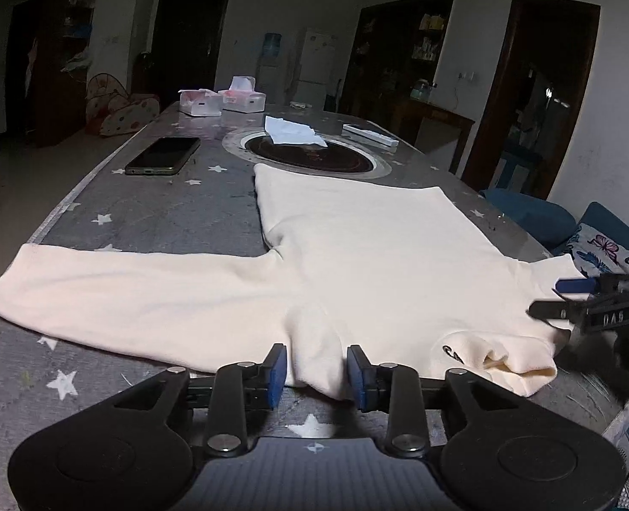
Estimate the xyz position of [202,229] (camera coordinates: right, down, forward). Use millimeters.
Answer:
(-102, -25, 277)

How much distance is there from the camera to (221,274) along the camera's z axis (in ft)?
0.714

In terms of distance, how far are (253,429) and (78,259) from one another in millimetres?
184

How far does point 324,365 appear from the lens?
0.535ft

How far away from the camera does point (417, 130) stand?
3.063m

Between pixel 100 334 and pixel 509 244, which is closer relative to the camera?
pixel 100 334

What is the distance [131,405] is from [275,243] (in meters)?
0.203

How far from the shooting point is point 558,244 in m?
1.312

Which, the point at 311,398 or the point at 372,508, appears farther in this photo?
the point at 311,398

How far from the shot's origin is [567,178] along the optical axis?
1504mm

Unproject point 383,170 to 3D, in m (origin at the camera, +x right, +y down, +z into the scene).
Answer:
(0.125, -0.154, 0.552)

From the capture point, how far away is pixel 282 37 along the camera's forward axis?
3.952m

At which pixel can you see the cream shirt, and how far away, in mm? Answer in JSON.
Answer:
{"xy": [357, 248], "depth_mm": 284}

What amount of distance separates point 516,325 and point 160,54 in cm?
511.7

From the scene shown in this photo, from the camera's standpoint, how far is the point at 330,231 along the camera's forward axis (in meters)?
0.302

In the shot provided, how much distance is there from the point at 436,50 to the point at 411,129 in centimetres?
96.5

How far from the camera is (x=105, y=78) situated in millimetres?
2827

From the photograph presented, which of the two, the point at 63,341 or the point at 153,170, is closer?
the point at 63,341
